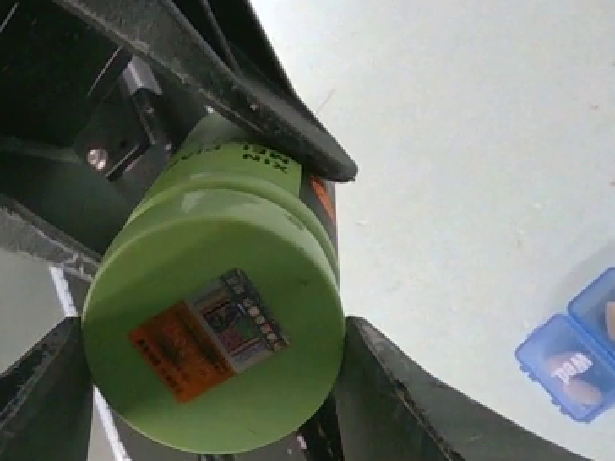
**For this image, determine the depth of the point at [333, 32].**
~41.1 cm.

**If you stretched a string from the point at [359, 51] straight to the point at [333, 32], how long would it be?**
~2.1 cm.

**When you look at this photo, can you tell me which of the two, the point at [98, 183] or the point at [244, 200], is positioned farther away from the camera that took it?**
The point at [98, 183].

